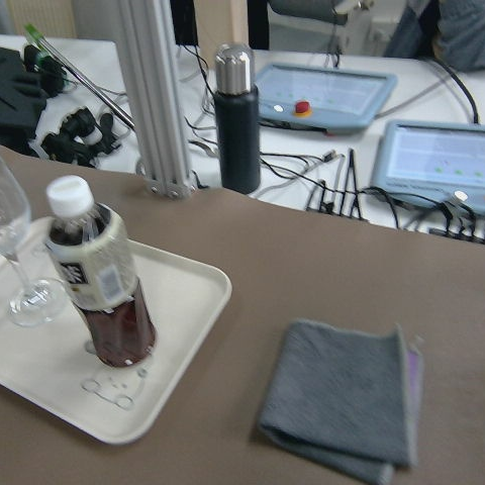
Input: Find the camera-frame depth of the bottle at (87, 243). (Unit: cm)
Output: Around 36.0 cm.
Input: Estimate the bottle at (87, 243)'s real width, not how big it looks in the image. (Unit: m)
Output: Around 0.056 m.
